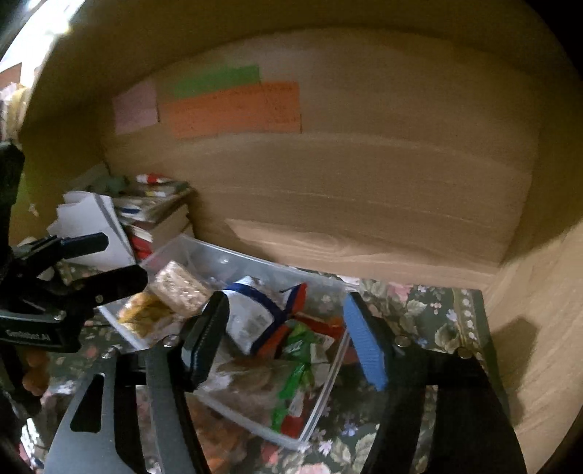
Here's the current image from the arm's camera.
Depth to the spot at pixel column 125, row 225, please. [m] Approximately 0.284 metres.
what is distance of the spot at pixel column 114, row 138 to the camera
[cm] Depth: 32.9 centimetres.
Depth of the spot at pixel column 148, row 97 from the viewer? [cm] About 26.4 centimetres from the camera.
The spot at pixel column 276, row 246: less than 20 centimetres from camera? No.
